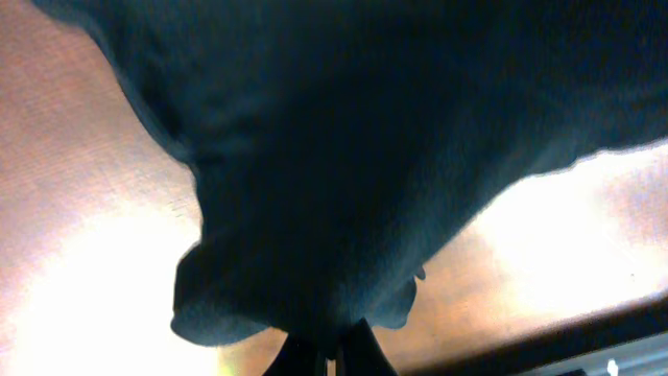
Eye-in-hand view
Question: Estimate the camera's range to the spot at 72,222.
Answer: Approximately 0.171 meters.

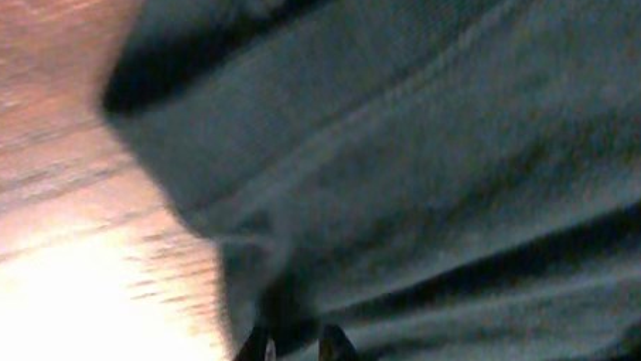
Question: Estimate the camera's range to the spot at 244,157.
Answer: Approximately 0.088 meters.

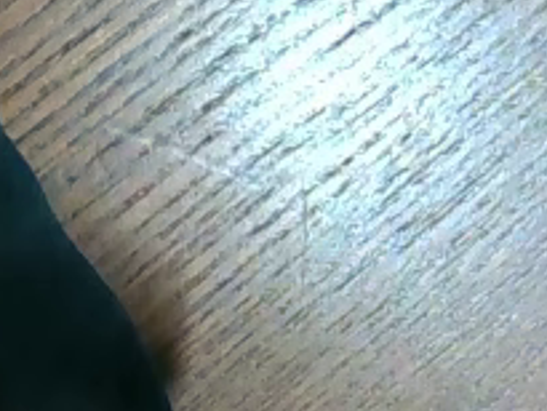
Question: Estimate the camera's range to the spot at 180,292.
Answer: Approximately 0.101 meters.

